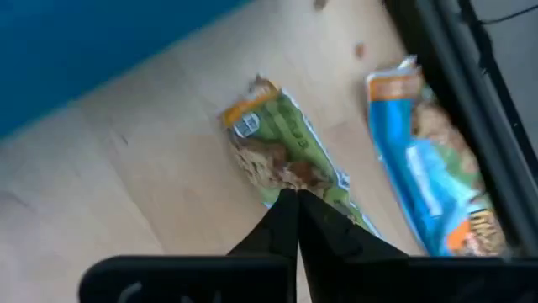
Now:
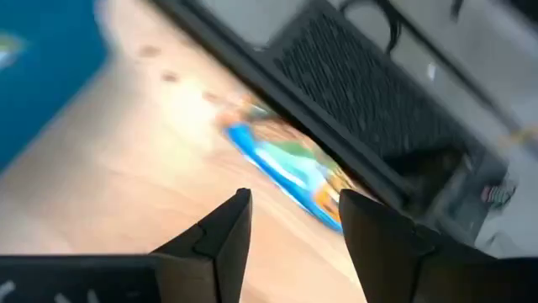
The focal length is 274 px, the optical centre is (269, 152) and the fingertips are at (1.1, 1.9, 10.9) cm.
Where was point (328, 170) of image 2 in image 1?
[478, 209]
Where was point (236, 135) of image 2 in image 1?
[385, 113]
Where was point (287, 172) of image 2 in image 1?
[431, 191]
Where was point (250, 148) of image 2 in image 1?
[393, 138]
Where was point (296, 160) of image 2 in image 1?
[449, 179]
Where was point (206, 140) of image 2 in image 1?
[335, 105]
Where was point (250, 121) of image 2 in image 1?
[417, 102]
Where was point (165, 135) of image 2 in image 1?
[290, 88]
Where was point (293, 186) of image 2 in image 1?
[425, 211]
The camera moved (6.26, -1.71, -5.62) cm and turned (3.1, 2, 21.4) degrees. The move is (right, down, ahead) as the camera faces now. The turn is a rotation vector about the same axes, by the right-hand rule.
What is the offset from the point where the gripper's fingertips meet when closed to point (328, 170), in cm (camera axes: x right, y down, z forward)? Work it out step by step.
Same point in image 1: (478, 209)
Lens distortion: small
Without the rotation = (478, 209) rotated by (-3.1, -2, -21.4) degrees = (473, 145)
Parallax in x = 473 - 328 = 145 px
Pixels from centre = 473 - 269 = 204 px
Depth = (focal length * move right - pixels from centre * move ahead) / parallax = (274 * 6.26 - 204 * (-5.62)) / 145 = (1715.24 - (-1146.48)) / 145 = 2861.72 / 145 = 19.7 cm
Right of the camera = (x - centre x) * depth / focal length = (328 - 269) * 19.7 / 274 = 4.2 cm
Down from the camera = (y - centre y) * depth / focal length = (170 - 152) * 19.7 / 274 = 1.3 cm
Offset = (right, down, depth) - fingertips = (4.2, 1.3, 19.7) - (1.1, 1.9, 10.9) = (3.1, -0.6, 8.8) cm
Would closing now pinch that exact spot? no
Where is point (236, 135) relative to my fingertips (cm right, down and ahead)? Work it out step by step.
Same point in image 1: (385, 113)
Lens distortion: small
Without the rotation = (385, 113) rotated by (-3.1, -2, -21.4) degrees = (354, 91)
Parallax in x = 354 - 236 = 118 px
Pixels from centre = 354 - 269 = 85 px
Depth = (focal length * move right - pixels from centre * move ahead) / parallax = (274 * 6.26 - 85 * (-5.62)) / 118 = (1715.24 - (-477.7)) / 118 = 2192.94 / 118 = 18.6 cm
Right of the camera = (x - centre x) * depth / focal length = (236 - 269) * 18.6 / 274 = -2.2 cm
Down from the camera = (y - centre y) * depth / focal length = (135 - 152) * 18.6 / 274 = -1.2 cm
Offset = (right, down, depth) - fingertips = (-2.2, -1.2, 18.6) - (1.1, 1.9, 10.9) = (-3.3, -3.1, 7.7) cm
Would closing now pinch that exact spot? no
